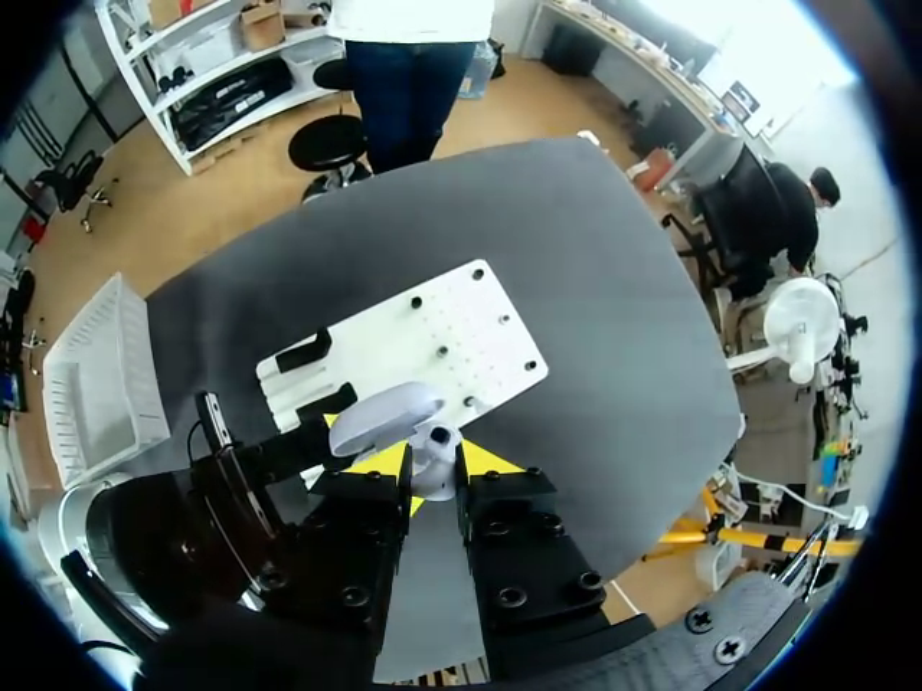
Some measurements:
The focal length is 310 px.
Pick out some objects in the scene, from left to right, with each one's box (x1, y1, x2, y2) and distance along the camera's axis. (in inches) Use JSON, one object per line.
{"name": "white shelf", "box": [184, 85, 334, 160], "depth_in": 48.4}
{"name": "black stool", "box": [288, 59, 372, 202], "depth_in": 34.7}

